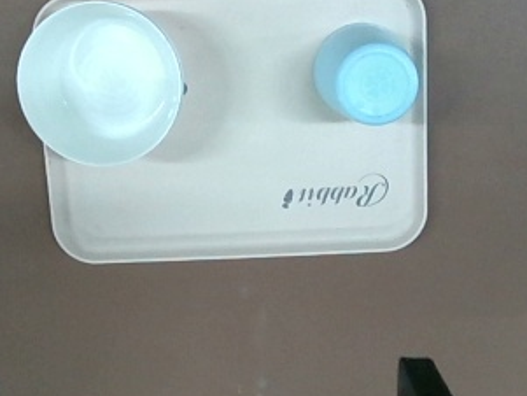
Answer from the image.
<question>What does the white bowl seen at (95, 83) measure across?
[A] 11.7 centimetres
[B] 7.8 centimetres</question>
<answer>[A]</answer>
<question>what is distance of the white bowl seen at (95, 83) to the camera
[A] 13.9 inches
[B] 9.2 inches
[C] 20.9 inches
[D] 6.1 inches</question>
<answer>[C]</answer>
